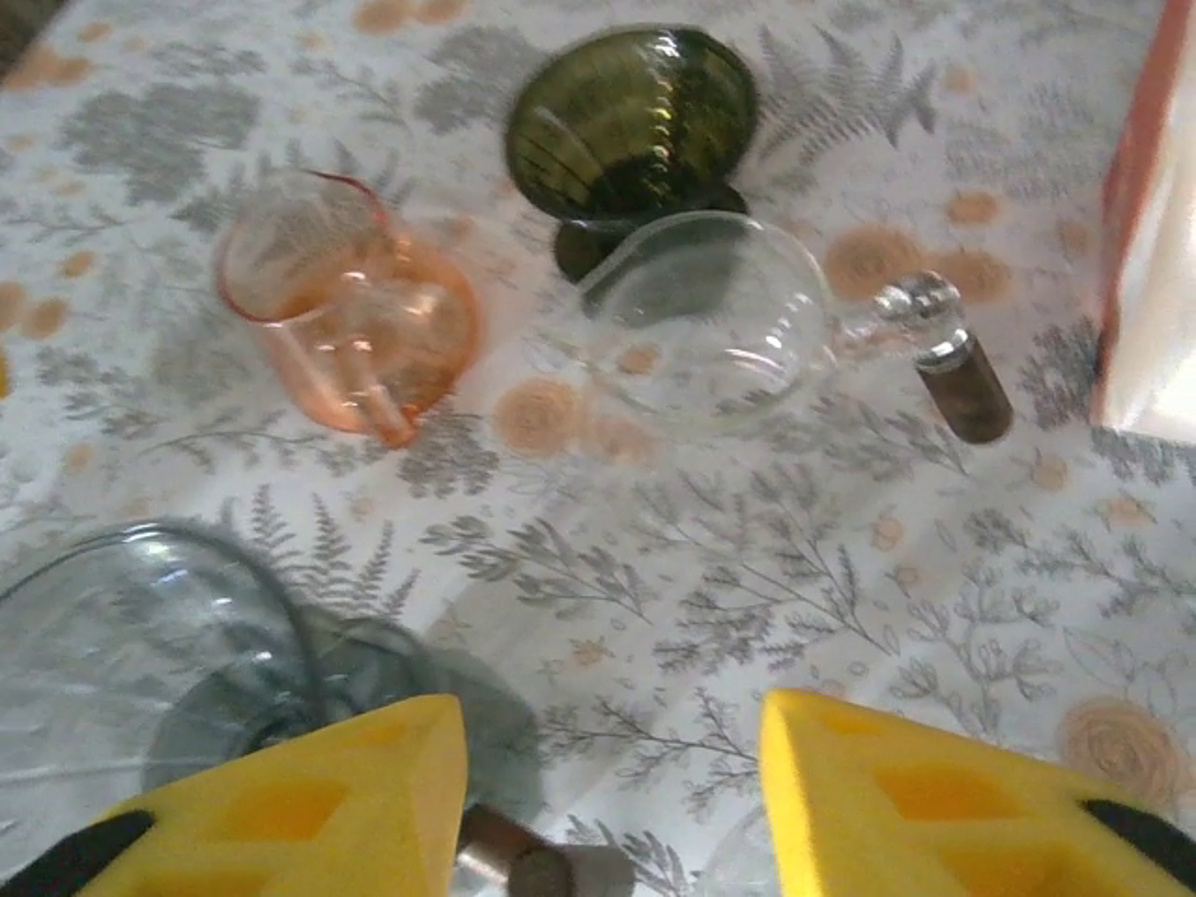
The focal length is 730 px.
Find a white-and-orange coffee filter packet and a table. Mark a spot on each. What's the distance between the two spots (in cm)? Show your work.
White-and-orange coffee filter packet: pixel (1159, 225), depth ≈ 23.5 cm
Table: pixel (897, 563), depth ≈ 29.0 cm
Difference in the image plane ≈ 13.5 cm
Depth difference = 29.0 - 23.5 = 5.5 cm
Straight-line distance = sqrt(difference in the image plane^2 + depth difference^2) = sqrt(13.5^2 + 5.5^2) = 14.6 cm
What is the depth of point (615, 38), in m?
0.315
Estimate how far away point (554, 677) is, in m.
0.297
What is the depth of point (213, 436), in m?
0.374
